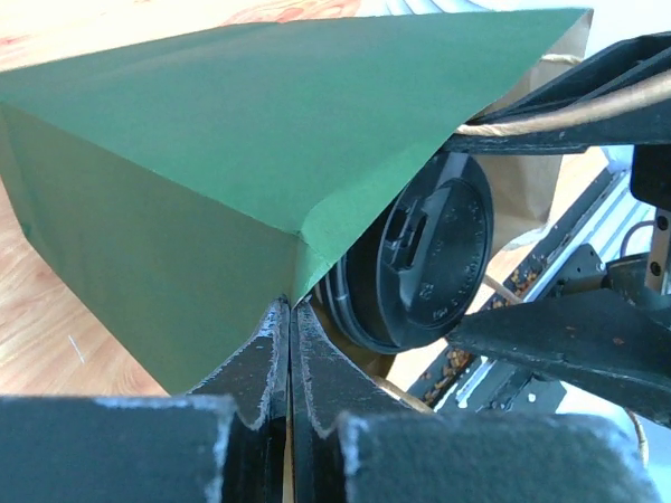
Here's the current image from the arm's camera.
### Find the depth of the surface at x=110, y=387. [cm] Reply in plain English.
About 34.3 centimetres.

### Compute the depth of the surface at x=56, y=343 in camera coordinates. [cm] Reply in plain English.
About 33.1 centimetres.

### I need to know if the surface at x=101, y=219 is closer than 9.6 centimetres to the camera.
Nope.

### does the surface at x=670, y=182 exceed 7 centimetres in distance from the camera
Yep.

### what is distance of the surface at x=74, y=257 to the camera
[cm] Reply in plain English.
24.2 centimetres, roughly.

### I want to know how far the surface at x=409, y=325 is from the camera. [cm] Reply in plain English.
I'd say 18.3 centimetres.

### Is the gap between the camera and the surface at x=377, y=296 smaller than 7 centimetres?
Nope.

